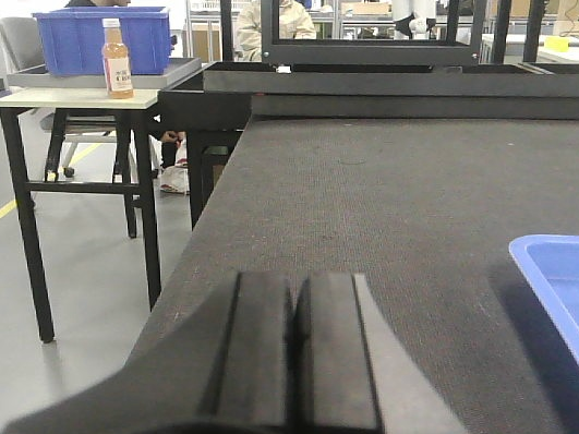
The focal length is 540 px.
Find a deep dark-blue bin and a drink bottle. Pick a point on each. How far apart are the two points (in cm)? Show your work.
Deep dark-blue bin: at (101, 38), depth ~ 139.0 cm
Drink bottle: at (115, 60), depth ~ 128.8 cm
Difference across the image ~ 10.3 cm
Depth difference = 139.0 - 128.8 = 10.2 cm
Total distance = sqrt(difference across the image**2 + depth difference**2) = sqrt(10.3**2 + 10.2**2) = 14.5 cm
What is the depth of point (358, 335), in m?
0.09
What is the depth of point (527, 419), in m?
0.30
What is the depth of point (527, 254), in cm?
41.4
